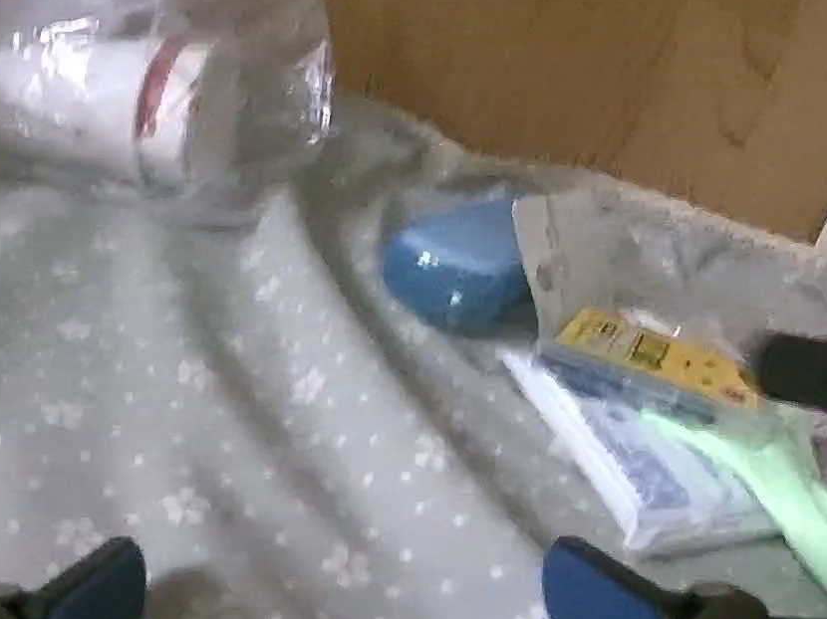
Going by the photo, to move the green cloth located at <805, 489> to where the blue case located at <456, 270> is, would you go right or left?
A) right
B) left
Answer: B
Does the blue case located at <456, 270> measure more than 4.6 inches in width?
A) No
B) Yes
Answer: A
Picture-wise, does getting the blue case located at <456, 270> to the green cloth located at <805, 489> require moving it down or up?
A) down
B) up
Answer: A
